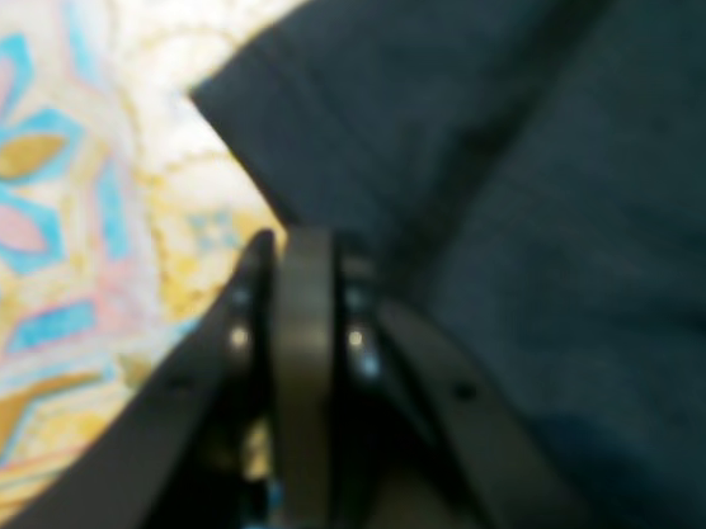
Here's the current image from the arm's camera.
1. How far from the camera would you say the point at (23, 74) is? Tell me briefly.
The distance from the camera to the point at (23, 74) is 15.5 centimeters.
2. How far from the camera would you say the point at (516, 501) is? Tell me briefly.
The distance from the camera to the point at (516, 501) is 6.5 centimeters.
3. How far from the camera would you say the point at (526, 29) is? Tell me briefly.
The distance from the camera to the point at (526, 29) is 14.4 centimeters.
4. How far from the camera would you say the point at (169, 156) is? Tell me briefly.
The distance from the camera to the point at (169, 156) is 14.9 centimeters.
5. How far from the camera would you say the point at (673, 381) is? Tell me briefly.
The distance from the camera to the point at (673, 381) is 13.1 centimeters.
